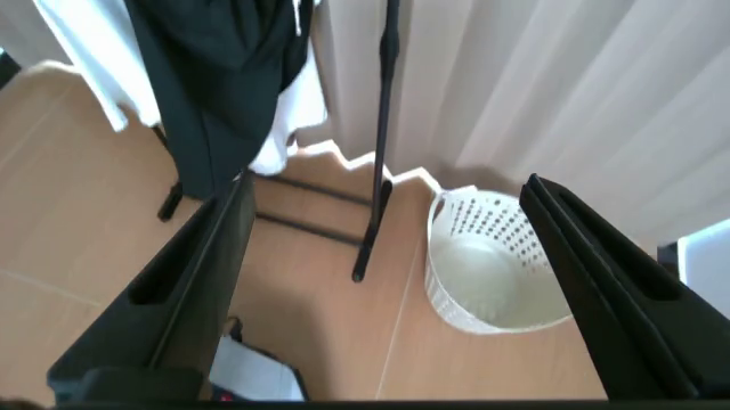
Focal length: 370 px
Pixel column 460, row 152 lies at roughly 124.5cm from the camera.
Depth comparison of pixel column 507, row 56 and pixel column 267, row 226: the farther is pixel column 267, row 226.
Comparing pixel column 512, row 98 with pixel column 508, row 140, the nearer to the camera is pixel column 512, row 98.
